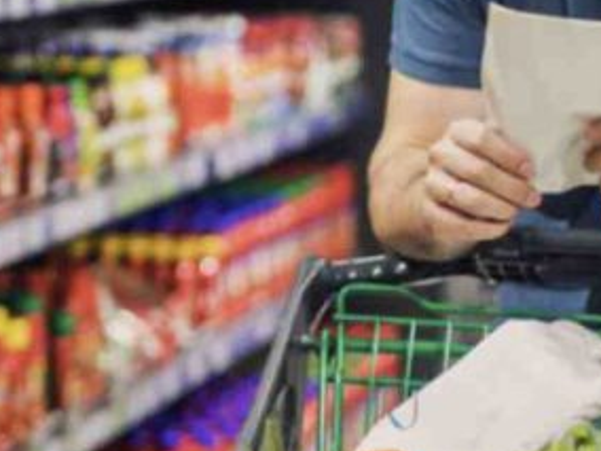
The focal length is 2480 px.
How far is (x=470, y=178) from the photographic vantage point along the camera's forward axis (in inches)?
89.3

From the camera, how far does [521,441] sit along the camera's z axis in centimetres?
215

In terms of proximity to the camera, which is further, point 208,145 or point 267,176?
point 267,176

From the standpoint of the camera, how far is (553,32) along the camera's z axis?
2037 millimetres

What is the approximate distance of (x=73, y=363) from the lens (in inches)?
198

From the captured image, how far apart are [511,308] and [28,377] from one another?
2.36m

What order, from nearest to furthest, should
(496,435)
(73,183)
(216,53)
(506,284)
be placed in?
(496,435), (506,284), (73,183), (216,53)

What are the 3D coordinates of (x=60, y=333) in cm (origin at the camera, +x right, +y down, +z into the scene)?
(-49, 22, 505)

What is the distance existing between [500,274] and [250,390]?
12.3ft

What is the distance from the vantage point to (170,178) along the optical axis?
5.52 m

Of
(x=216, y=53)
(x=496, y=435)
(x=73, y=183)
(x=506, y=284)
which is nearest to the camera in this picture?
(x=496, y=435)

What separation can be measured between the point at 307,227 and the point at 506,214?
173 inches

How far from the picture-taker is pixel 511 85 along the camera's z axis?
211 centimetres

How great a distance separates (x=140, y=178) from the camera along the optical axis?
5.36 meters

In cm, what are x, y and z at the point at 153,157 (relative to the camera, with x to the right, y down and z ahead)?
(-33, -15, 551)

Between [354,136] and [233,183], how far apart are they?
0.50m

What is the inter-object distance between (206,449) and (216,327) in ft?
1.37

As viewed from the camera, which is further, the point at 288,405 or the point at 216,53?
the point at 216,53

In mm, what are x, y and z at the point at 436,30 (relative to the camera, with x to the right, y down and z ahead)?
(153, -218, 2768)

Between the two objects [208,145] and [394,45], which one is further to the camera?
[208,145]

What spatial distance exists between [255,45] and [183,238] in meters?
0.72

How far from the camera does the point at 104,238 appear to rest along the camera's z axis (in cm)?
572

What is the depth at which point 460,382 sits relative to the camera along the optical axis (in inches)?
86.9
